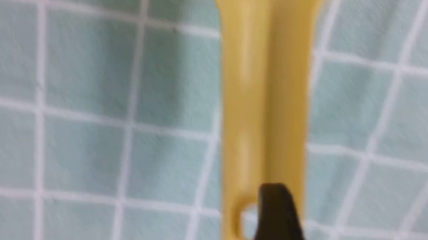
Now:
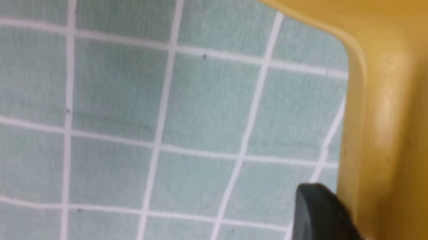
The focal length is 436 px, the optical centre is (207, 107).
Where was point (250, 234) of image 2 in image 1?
hidden
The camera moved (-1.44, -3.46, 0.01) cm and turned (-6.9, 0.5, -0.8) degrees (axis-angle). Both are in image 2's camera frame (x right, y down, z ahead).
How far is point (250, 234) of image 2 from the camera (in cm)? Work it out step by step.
Same point in image 1: hidden, so can't triangulate
Depth by eye ≈ 23.9 cm
